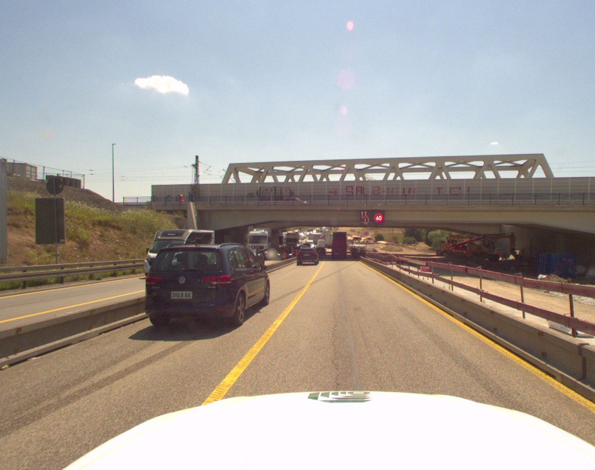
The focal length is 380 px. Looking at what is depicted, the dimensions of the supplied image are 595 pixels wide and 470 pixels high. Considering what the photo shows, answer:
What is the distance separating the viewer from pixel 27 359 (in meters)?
5.61

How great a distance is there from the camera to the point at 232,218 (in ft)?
172

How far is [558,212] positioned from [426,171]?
28059mm

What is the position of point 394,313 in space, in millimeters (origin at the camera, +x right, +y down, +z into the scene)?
(2299, 1790, 8617)

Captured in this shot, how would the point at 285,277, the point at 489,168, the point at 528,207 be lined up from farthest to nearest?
the point at 489,168 → the point at 528,207 → the point at 285,277

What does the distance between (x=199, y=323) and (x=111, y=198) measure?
56.3 meters

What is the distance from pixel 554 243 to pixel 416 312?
53.0m

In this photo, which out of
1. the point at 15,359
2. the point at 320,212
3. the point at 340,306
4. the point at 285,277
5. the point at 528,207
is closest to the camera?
the point at 15,359

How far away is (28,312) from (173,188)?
6160 cm

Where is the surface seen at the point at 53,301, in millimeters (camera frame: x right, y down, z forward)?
(-7360, 2008, 12328)

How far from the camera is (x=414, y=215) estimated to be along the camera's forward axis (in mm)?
44349

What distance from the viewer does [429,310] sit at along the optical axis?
29.2 ft

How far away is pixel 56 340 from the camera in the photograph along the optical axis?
625 cm

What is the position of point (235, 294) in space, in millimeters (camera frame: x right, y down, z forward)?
(-1154, 1136, 7452)

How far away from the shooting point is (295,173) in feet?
241

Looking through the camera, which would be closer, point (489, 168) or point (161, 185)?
point (489, 168)

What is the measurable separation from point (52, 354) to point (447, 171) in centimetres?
5654

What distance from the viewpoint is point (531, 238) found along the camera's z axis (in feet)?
184

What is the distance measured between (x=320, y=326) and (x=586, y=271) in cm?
4603

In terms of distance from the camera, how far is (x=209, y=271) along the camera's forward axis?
256 inches

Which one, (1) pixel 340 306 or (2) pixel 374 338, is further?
(1) pixel 340 306

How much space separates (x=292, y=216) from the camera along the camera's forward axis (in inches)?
1949
